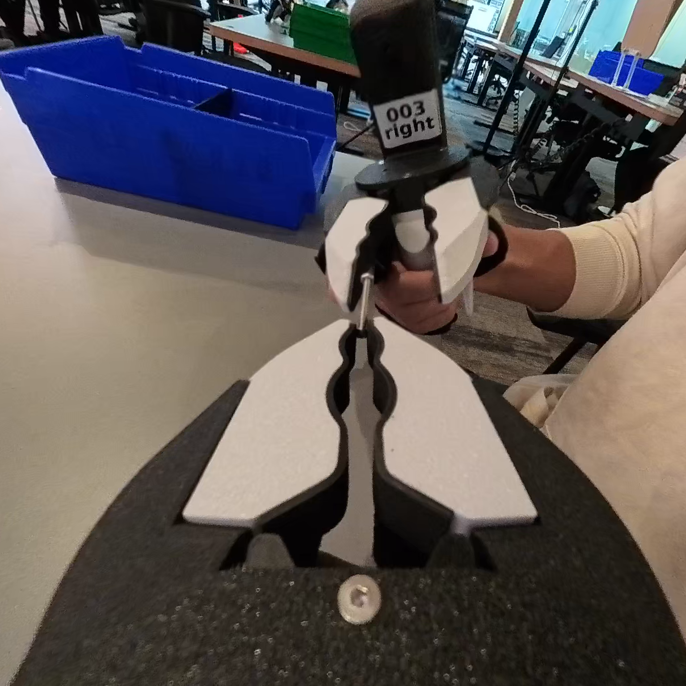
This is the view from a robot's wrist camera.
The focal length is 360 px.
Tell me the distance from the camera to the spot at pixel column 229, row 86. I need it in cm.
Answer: 50.0
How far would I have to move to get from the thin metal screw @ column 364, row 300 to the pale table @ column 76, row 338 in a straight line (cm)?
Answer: 22.3
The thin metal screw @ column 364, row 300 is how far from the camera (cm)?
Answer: 16.5
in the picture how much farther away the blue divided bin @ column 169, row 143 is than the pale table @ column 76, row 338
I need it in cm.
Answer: 9.9
